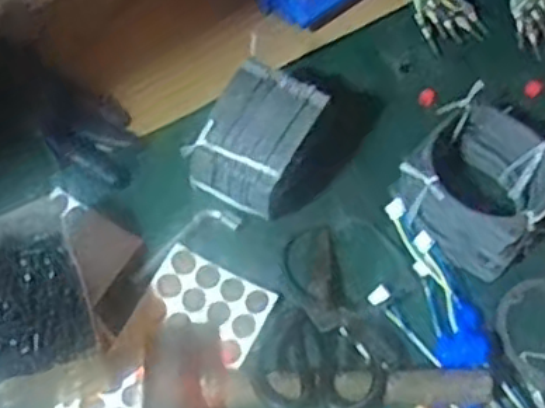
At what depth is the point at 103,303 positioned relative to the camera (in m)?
0.728

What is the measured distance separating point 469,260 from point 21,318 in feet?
1.270

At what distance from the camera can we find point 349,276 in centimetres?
75.1

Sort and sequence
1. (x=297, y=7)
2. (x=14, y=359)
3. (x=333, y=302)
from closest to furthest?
(x=14, y=359), (x=333, y=302), (x=297, y=7)

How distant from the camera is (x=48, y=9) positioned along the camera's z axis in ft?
2.774

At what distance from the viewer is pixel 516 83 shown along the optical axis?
2.867 feet

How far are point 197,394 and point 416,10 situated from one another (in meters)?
0.462

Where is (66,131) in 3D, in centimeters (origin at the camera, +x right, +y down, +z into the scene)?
(-19.1, -6.8, 77.7)

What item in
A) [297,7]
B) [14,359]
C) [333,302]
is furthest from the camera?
[297,7]

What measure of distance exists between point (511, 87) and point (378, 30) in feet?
0.489

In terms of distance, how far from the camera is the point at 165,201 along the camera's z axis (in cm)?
77.4

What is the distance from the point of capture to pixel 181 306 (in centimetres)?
73.2

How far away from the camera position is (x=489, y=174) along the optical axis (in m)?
0.805

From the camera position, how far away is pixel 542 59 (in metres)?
0.883

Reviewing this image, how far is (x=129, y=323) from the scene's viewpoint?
2.375ft

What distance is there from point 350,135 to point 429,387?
0.273m

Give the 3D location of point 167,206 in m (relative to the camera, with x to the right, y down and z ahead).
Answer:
(-0.096, 0.003, 0.772)

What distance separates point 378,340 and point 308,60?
0.296 m

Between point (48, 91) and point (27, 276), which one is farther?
point (48, 91)

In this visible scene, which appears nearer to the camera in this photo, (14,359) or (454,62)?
(14,359)

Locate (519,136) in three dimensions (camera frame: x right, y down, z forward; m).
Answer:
(0.223, -0.061, 0.770)

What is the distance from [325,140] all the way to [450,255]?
0.539 feet
